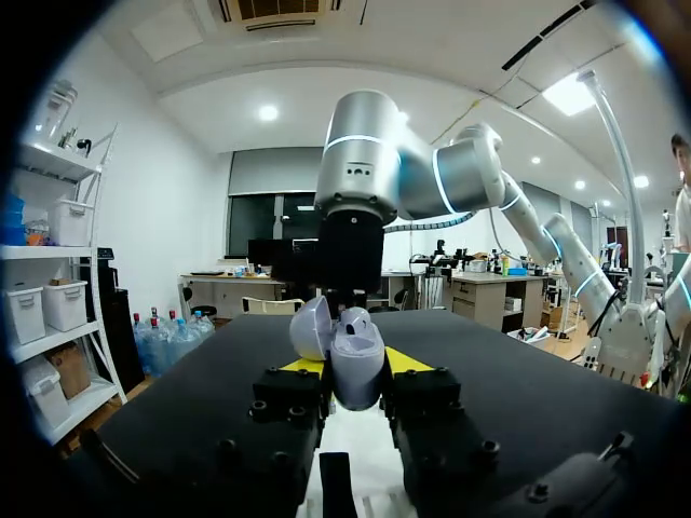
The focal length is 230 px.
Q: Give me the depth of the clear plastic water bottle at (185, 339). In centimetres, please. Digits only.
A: 118
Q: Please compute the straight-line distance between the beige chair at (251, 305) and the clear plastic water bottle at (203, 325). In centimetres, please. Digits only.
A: 53
